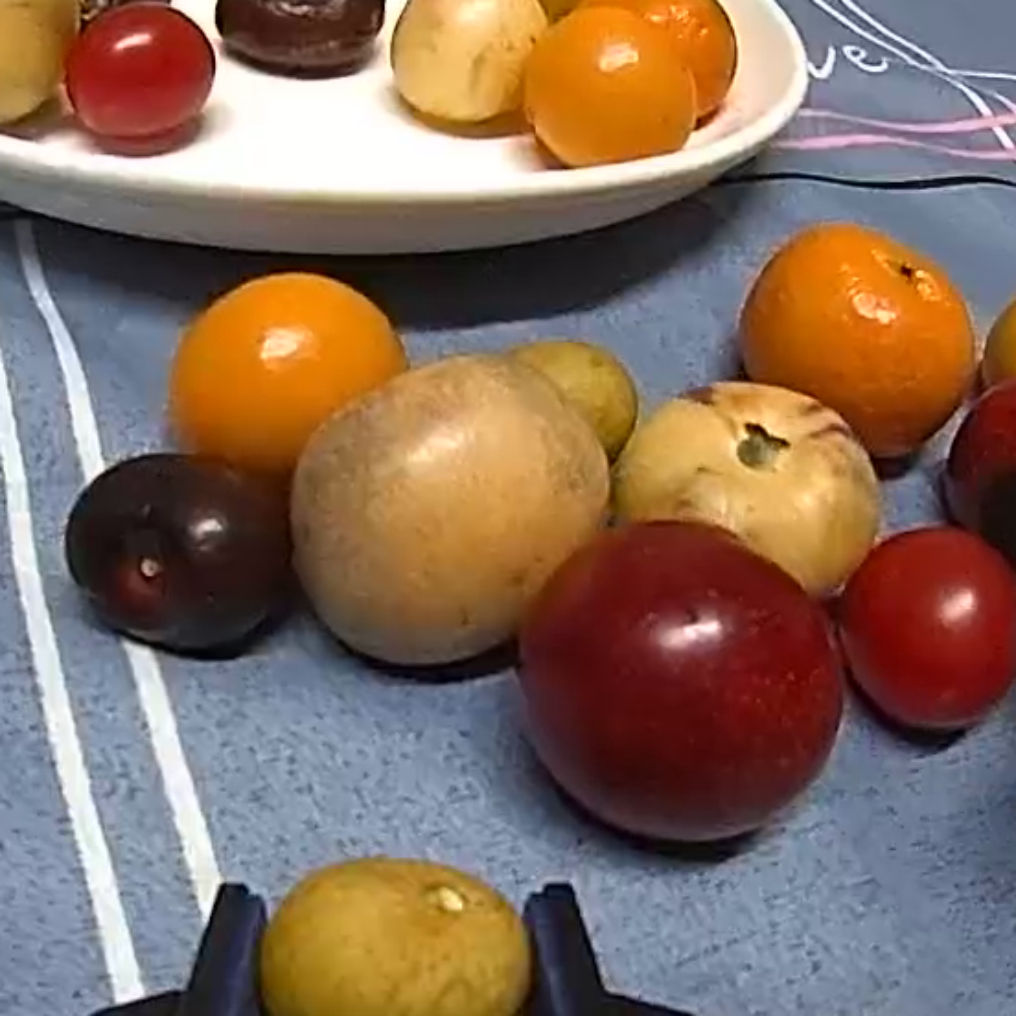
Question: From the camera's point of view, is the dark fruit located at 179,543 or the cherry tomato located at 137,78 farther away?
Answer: cherry tomato

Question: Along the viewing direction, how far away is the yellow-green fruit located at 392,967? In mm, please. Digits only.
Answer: 105

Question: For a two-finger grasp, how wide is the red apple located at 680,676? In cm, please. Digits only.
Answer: 4.0

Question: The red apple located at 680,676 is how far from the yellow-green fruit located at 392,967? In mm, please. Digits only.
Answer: 46

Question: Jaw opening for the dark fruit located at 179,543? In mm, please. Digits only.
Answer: 31

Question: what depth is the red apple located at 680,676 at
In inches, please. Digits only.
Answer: 4.9

